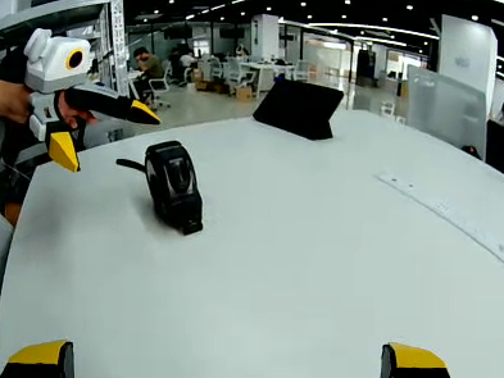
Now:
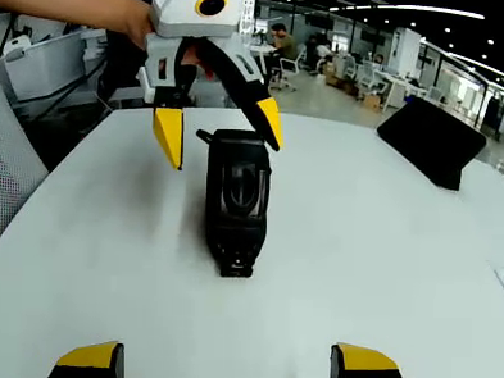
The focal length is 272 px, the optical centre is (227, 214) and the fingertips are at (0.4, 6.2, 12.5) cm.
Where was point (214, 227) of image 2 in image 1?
[170, 206]
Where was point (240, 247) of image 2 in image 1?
[189, 213]
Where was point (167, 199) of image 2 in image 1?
[121, 210]
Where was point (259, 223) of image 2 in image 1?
[194, 194]
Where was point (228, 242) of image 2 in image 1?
[181, 212]
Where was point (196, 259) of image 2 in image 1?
[163, 232]
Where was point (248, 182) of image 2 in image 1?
[182, 168]
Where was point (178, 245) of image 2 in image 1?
[146, 230]
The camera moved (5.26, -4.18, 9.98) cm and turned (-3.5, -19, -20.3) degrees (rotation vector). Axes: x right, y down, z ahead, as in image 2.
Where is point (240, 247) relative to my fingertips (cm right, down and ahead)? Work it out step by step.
Match in image 1: (189, 213)
Lens distortion: small
Corrected for the turn = (189, 213) rotated by (3.5, 19, 20.3) degrees = (284, 199)
Disparity in y = 199 - 247 = -48 px
Pixels from centre = 199 - 214 = -15 px
Depth = (focal length * move down - pixels from centre * move ahead) / disparity = (272 * (-4.18) - (-15) * 9.98) / (-48) = (-1136.96 - (-149.7)) / (-48) = -987.26 / (-48) = 20.6 cm
Right of the camera = (x - centre x) * depth / focal length = (240 - 227) * 20.6 / 272 = 1.0 cm
Down from the camera = (y - centre y) * depth / focal length = (247 - 214) * 20.6 / 272 = 2.5 cm
Offset = (right, down, depth) - fingertips = (1.0, 2.5, 20.6) - (0.4, 6.2, 12.5) = (0.6, -3.7, 8.1) cm
If I closed now, would that point be between the fingertips? no
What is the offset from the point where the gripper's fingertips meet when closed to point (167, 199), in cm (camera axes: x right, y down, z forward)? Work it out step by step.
Match in image 1: (121, 210)
Lens distortion: too large to triangulate
Estimated depth ~ 27.6 cm
Right of the camera = (x - centre x) * depth / focal length = (167 - 227) * 27.6 / 272 = -6.1 cm
Down from the camera = (y - centre y) * depth / focal length = (199 - 214) * 27.6 / 272 = -1.5 cm
Offset = (right, down, depth) - fingertips = (-6.1, -1.5, 27.6) - (0.4, 6.2, 12.5) = (-6.5, -7.7, 15.1) cm
If I closed now, would that point be between the fingertips? no
